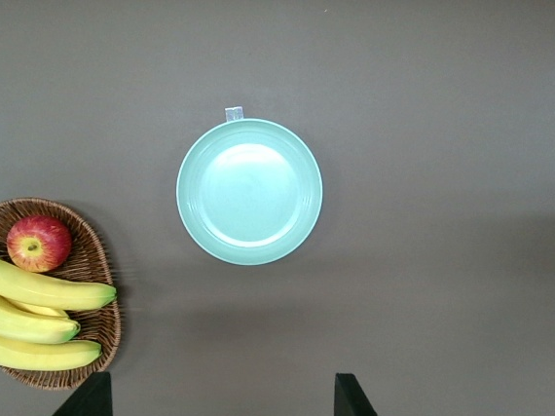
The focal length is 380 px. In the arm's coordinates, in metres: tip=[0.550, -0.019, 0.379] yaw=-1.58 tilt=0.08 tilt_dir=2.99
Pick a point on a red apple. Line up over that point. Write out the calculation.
Red apple: pixel (39, 244)
Where the gripper would land: (244, 236)
Offset right in the picture ≈ -0.260 m
Offset up in the picture ≈ 0.005 m (measured parallel to the ground, though from here the point appears below the landing spot)
Picture right, in the arm's axes = (cos(yaw), sin(yaw)) = (cos(-1.58), sin(-1.58)) = (-0.009, -1.000)
Picture up, in the arm's axes = (-sin(yaw), cos(yaw)) = (1.000, -0.009)
Move = offset right · picture right + offset up · picture up = -0.260 · (-0.009, -1.000) + 0.005 · (1.000, -0.009) = (0.007, 0.260) m
Goal = tip + move = (0.550, -0.019) + (0.007, 0.260) = (0.557, 0.241) m
Length of the move = √(0.007² + 0.260²) = 0.260 m
Lined up to begin with (within 0.02 m)? 0.260 ≥ 0.02, so no
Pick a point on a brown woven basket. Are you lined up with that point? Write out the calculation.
Brown woven basket: pixel (94, 263)
Where the gripper would land: (244, 236)
Offset right in the picture ≈ -0.211 m
Offset up in the picture ≈ -0.033 m
Picture right, in the arm's axes = (cos(yaw), sin(yaw)) = (cos(-1.58), sin(-1.58)) = (-0.009, -1.000)
Picture up, in the arm's axes = (-sin(yaw), cos(yaw)) = (1.000, -0.009)
Move = offset right · picture right + offset up · picture up = -0.211 · (-0.009, -1.000) + (-0.033) · (1.000, -0.009) = (-0.031, 0.211) m
Goal = tip + move = (0.550, -0.019) + (-0.031, 0.211) = (0.519, 0.192) m
Length of the move = √((-0.031)² + 0.211²) = 0.213 m
Lined up (within 0.02 m)? 0.213 ≥ 0.02, so no
